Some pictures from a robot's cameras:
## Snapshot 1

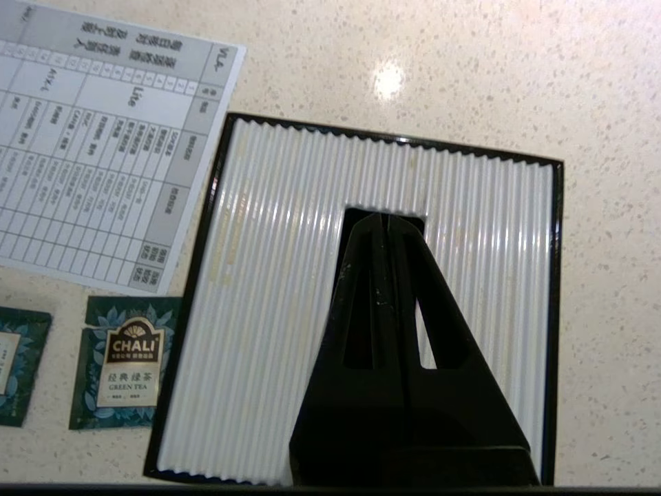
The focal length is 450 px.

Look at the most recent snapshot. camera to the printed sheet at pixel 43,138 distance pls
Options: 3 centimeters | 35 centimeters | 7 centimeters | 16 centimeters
35 centimeters

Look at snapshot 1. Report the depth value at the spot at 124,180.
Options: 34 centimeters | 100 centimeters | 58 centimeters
34 centimeters

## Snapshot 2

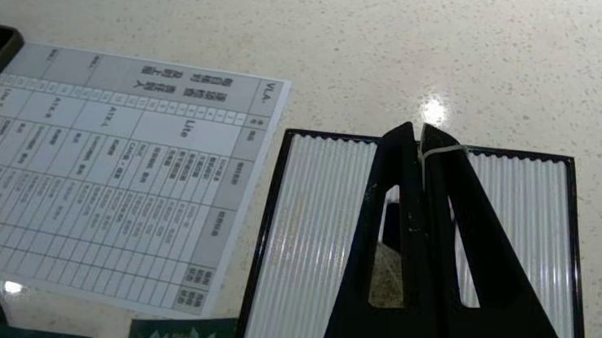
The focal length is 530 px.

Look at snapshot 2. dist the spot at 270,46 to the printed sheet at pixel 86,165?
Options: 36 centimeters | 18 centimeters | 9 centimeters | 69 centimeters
18 centimeters

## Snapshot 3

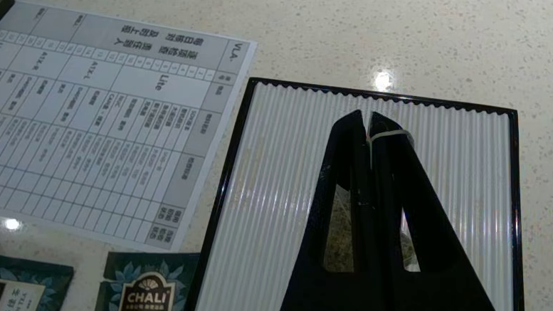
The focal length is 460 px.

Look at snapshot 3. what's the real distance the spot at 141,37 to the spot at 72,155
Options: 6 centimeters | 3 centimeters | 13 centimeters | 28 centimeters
13 centimeters

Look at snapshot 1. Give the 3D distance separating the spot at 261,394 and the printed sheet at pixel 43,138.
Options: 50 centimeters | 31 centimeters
31 centimeters

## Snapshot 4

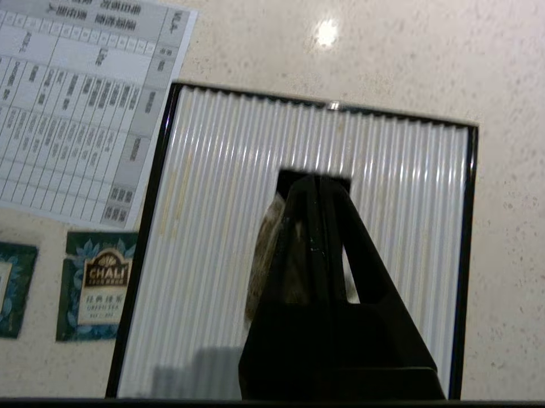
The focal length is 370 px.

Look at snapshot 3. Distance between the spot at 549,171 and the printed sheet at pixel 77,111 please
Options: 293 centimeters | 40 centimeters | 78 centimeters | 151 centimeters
40 centimeters

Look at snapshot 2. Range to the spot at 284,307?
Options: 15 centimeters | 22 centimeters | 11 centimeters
22 centimeters

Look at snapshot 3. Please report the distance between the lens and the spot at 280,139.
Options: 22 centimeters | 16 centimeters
22 centimeters

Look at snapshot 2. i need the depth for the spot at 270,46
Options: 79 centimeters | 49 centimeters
49 centimeters

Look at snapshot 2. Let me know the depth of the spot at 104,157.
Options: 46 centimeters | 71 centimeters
46 centimeters

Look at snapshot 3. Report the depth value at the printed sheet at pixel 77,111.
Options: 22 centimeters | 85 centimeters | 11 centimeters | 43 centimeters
43 centimeters

